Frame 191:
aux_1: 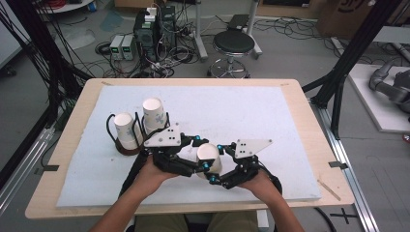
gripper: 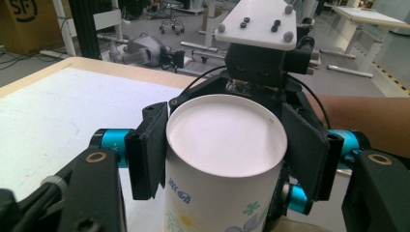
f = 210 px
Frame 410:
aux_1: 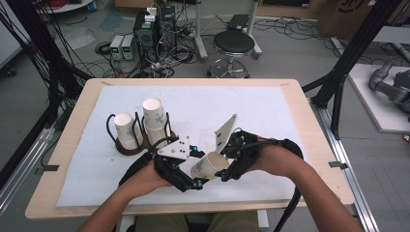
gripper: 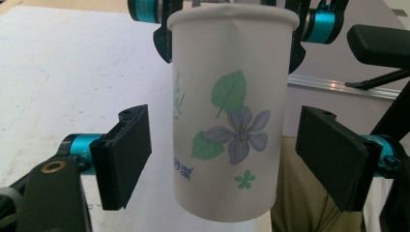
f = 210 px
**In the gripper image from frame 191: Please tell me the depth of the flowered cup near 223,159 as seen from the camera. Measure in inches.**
About 3.3 inches

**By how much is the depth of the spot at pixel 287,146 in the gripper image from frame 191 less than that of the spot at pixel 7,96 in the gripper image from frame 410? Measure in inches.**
7.6 inches

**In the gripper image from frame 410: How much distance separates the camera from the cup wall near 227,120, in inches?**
About 3.2 inches

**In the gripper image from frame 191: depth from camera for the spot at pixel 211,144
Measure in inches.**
About 3.5 inches

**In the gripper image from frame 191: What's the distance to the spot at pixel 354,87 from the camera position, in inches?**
About 87.9 inches

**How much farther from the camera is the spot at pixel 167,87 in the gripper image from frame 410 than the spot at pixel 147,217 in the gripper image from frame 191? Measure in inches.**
2.3 inches

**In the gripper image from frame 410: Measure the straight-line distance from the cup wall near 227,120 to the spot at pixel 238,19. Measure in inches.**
About 1.4 inches

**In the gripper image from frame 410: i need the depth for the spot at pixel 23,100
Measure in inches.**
About 11.2 inches

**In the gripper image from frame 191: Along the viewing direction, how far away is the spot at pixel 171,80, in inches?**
About 21.8 inches

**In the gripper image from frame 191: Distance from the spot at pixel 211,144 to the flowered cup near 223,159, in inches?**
About 0.4 inches

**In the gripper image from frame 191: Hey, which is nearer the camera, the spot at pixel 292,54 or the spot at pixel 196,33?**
The spot at pixel 292,54

